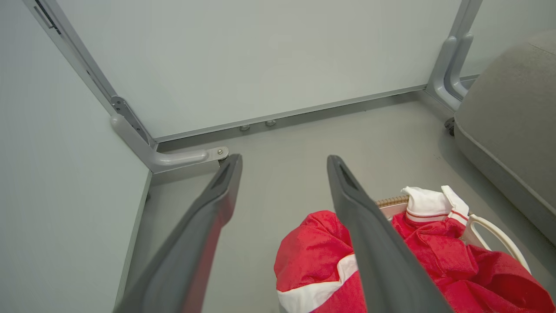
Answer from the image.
camera-to-spot at (143, 234) minus camera-to-spot at (457, 253)?
Answer:
23.6 centimetres
Which is closer to where the photo was taken from, the spot at (71, 45) or the grey floor at (282, 130)?
Answer:
the spot at (71, 45)
How far apart are the spot at (262, 297) and the grey floor at (282, 130) in real space, point to point?
Answer:
53.4 centimetres
Between the spot at (435, 199) and the spot at (143, 220), how much farther out is the latter?
Answer:
21.5 centimetres
Please determine whether the spot at (262, 297) is closer to the camera than the spot at (435, 31). Write 1 for yes and 0 for no.
Answer:
1
